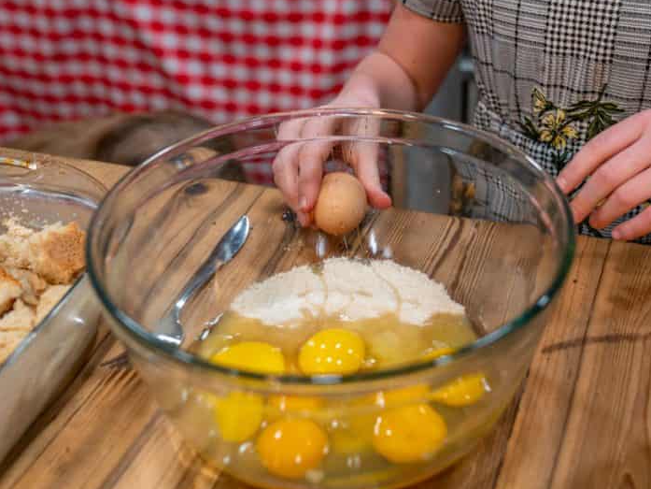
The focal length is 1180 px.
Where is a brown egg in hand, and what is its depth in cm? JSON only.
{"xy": [340, 204], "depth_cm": 78.6}
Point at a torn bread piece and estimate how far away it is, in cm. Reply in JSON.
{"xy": [44, 251], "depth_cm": 75.2}
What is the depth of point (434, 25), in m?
1.026
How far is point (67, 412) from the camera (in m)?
0.689
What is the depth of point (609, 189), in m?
0.723
